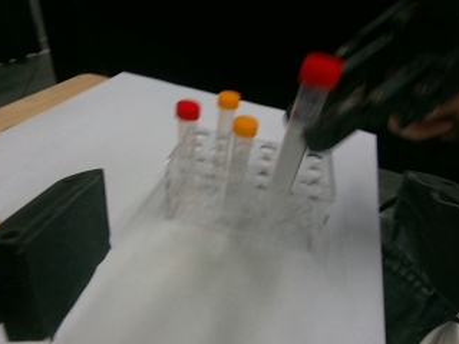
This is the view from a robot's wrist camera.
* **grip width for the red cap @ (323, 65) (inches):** 0.9
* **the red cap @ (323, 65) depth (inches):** 6.7
